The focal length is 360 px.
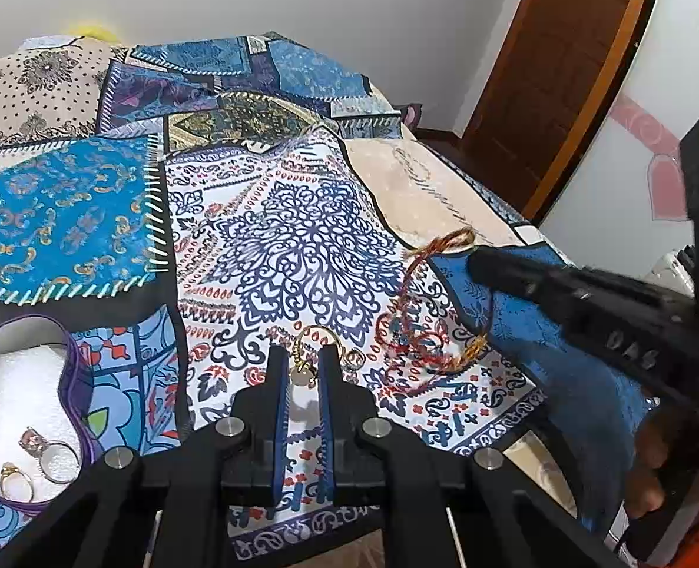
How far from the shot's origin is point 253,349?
15.9 centimetres

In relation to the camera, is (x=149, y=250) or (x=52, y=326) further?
(x=149, y=250)

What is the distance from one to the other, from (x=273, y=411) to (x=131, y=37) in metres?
1.49

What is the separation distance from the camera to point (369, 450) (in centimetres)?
7.7

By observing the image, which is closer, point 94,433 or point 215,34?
point 94,433

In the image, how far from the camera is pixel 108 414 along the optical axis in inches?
5.75

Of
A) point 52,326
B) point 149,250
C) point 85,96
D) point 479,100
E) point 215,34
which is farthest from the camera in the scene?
point 479,100

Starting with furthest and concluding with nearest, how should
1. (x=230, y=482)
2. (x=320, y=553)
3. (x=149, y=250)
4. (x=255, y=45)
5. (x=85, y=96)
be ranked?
1. (x=255, y=45)
2. (x=85, y=96)
3. (x=149, y=250)
4. (x=320, y=553)
5. (x=230, y=482)

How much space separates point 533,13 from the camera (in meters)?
1.41

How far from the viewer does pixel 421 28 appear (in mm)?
1492

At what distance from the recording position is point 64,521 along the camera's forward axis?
40 mm

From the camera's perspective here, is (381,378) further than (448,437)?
Yes

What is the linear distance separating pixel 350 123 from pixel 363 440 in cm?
58.8

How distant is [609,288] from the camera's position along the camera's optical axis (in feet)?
0.51

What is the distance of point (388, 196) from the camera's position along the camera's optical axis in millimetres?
320

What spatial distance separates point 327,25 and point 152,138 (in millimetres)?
1354

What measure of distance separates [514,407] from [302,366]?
10.9cm

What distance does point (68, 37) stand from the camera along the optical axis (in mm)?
423

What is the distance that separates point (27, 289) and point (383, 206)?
0.918 feet

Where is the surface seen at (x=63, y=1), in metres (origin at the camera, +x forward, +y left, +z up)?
(0.651, 0.960, 0.991)

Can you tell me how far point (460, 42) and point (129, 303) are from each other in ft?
7.05

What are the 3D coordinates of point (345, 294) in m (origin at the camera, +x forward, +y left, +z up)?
(0.194, 0.002, -0.006)

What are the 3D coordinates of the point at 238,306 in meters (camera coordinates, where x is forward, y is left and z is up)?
(0.171, 0.054, -0.011)
